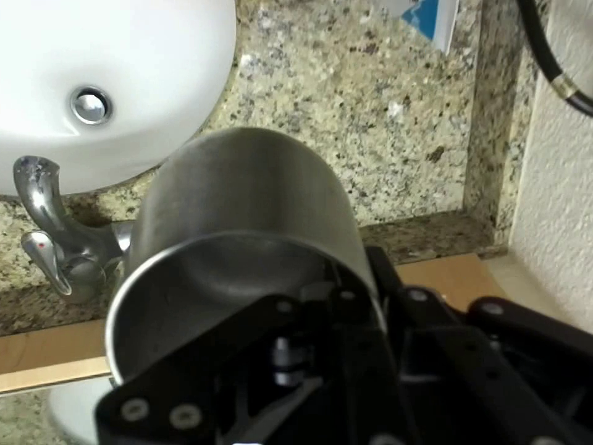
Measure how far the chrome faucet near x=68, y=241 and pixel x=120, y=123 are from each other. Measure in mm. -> 132 mm
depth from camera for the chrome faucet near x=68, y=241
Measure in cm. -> 44.4 cm
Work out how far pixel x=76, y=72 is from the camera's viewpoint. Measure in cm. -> 43.0 cm
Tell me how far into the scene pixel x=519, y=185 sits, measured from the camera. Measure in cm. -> 46.2 cm
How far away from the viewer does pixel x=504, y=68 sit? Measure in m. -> 0.425 m
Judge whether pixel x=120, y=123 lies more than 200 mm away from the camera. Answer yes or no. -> Yes
